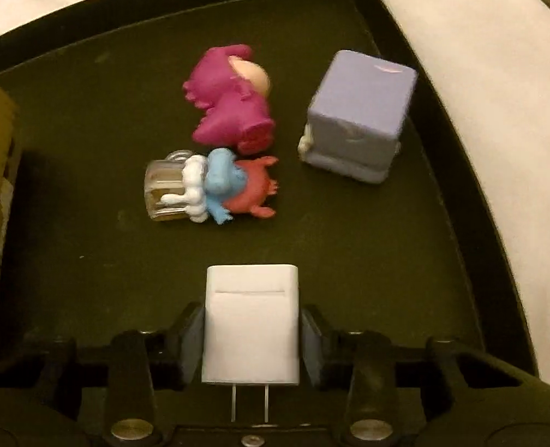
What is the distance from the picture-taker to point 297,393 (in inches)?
5.46

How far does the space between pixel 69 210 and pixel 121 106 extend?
69 millimetres

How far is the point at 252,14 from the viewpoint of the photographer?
0.244 meters

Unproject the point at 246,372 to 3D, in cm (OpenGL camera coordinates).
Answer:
(-0.8, -4.5, -11.8)

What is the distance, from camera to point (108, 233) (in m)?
0.178

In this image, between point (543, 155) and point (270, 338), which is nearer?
point (270, 338)

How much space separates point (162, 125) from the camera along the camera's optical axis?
0.670ft

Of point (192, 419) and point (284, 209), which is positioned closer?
point (192, 419)

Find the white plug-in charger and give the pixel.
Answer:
(251,323)

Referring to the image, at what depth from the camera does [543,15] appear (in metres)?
0.228

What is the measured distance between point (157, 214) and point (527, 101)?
0.672ft

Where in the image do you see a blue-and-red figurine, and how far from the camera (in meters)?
(214,184), 0.163 meters

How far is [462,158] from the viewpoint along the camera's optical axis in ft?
0.494

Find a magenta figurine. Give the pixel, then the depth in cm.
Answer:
[231,103], 17.3 cm

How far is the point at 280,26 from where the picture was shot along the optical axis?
234 millimetres

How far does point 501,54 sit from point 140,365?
253 millimetres

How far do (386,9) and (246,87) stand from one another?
0.307 feet

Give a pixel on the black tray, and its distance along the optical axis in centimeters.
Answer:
(387, 27), 19.9 centimeters

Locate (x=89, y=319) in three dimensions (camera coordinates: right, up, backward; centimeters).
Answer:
(-7.9, -4.2, -15.8)

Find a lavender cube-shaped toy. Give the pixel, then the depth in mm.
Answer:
(356,116), 148 mm

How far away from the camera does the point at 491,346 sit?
5.38 inches

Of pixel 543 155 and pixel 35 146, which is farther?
pixel 35 146
